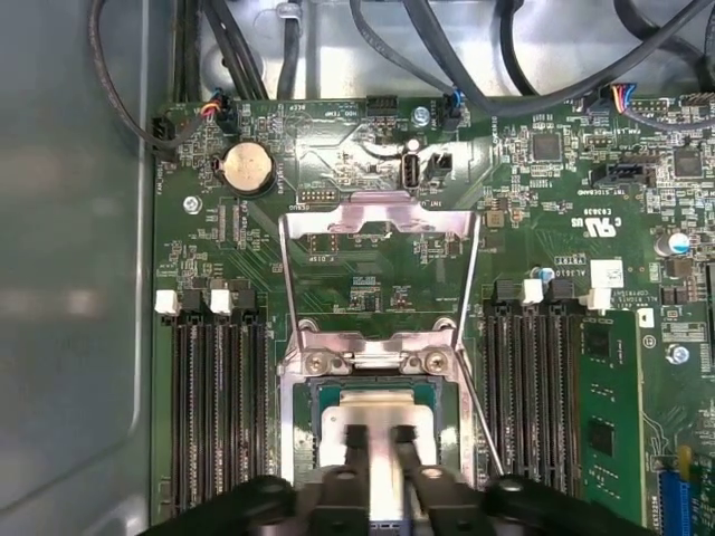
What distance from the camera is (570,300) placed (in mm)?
171

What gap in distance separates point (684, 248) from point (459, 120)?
10.0 centimetres

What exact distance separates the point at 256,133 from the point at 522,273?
0.405 ft

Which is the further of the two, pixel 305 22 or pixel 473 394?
pixel 305 22

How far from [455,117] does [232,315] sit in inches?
4.60

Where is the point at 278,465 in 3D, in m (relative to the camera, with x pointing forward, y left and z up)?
(0.174, 0.030, -0.076)

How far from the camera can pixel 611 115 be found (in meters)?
0.183

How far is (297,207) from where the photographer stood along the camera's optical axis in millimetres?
182

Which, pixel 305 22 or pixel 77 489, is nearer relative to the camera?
pixel 77 489

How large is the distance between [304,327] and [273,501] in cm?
8.1

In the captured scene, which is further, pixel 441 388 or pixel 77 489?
pixel 441 388

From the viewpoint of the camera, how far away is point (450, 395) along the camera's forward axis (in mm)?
173

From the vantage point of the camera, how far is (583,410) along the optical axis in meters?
0.165

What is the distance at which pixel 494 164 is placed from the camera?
0.598 ft

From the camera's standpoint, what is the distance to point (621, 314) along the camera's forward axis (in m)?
0.149

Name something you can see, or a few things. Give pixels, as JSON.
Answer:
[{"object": "cpu cover", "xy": [380, 218]}, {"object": "thin wire lever", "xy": [479, 414]}]

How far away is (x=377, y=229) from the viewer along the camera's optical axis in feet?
0.591

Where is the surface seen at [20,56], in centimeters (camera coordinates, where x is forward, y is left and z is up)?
(11.5, 8.7, 5.7)
